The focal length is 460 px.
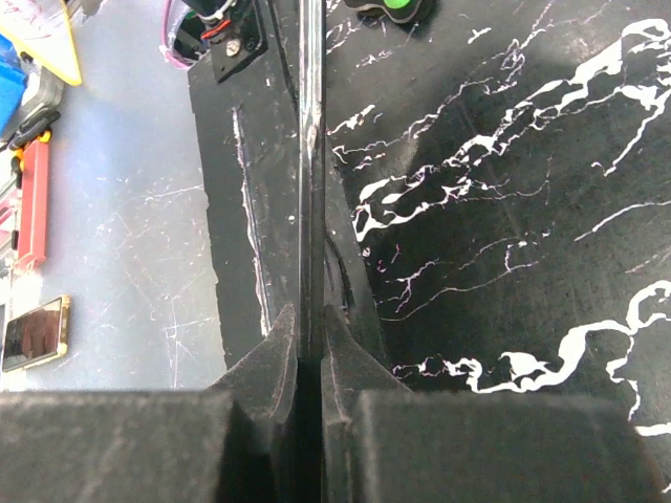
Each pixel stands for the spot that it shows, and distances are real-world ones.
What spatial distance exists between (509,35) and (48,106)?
27.68 inches

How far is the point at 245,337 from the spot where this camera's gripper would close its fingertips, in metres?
0.243

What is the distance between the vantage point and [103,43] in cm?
68.1

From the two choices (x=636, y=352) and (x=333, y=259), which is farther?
(x=333, y=259)

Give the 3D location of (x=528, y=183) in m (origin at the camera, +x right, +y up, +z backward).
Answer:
(0.116, 0.041, -0.279)

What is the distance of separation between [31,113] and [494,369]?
78.8 cm

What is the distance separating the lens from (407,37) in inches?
13.94

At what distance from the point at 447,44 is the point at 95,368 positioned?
18.97 inches

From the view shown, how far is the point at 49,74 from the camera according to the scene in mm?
700

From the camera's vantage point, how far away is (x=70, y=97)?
707mm

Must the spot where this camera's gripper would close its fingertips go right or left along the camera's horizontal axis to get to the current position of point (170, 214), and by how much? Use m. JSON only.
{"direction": "left", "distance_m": 0.164}

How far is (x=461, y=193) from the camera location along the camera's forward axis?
301 millimetres

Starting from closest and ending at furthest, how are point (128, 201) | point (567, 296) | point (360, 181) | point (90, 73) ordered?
point (567, 296), point (360, 181), point (128, 201), point (90, 73)

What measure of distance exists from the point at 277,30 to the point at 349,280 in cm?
27.4

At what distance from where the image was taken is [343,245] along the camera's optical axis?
0.347m

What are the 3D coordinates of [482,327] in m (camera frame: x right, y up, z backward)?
(0.088, -0.046, -0.275)

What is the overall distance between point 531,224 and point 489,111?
83 mm

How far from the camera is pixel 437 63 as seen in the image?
333mm

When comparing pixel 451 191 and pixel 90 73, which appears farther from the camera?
pixel 90 73

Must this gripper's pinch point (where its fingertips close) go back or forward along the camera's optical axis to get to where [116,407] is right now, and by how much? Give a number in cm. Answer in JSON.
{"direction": "back", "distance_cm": 11.5}

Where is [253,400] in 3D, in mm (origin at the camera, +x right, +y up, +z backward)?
(-14, -25, -74)

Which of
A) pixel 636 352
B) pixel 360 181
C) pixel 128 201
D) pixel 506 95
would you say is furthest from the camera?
pixel 128 201

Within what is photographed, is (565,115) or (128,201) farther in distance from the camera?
(128,201)

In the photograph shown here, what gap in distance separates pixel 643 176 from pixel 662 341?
0.086 metres

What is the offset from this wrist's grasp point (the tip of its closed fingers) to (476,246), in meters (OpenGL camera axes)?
(0.102, 0.022, -0.139)

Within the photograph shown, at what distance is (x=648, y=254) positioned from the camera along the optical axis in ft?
0.778

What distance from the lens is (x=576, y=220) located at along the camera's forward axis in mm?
259
